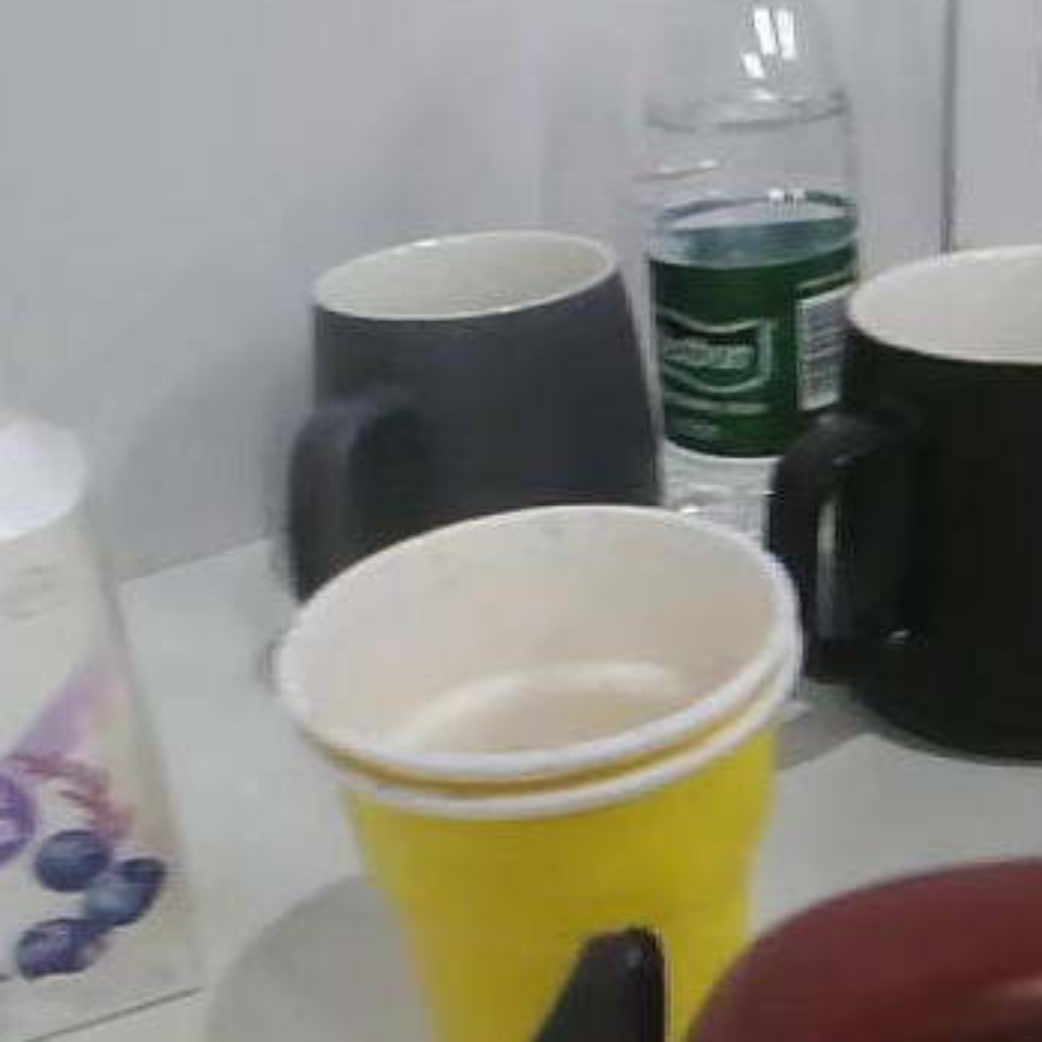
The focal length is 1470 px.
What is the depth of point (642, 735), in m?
0.181
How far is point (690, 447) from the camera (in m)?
0.390
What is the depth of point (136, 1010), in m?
0.265
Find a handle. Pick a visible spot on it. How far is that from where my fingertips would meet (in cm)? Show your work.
Where the fingertips would meet: pixel (692, 1036), depth ≈ 12.0 cm
Handle: pixel (848, 480), depth ≈ 29.9 cm
Ahead = object depth - fingertip depth = 29.9 - 12.0 = 17.9 cm
Right of the fingertips ≈ 3.5 cm
Down from the fingertips ≈ -6.6 cm
Total distance = √(ahead² + right² + down²) = √(17.9² + 3.5² + (-6.6)²) = 19.4 cm
